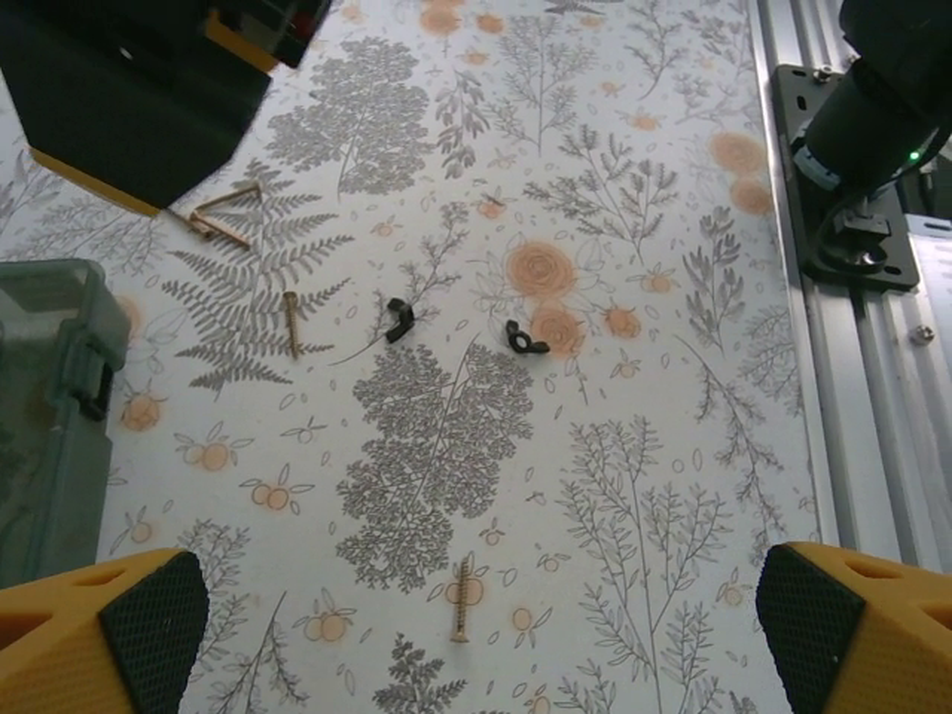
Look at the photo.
You're trying to reach the brass screw near (x=289, y=296). Move left or right?
a) right
b) left
b)
Measured only along the gripper's pointing direction, how far away from the fingertips is the brass screw near (x=289, y=296)?
a) 383 mm
b) 77 mm
c) 131 mm
d) 224 mm
d)
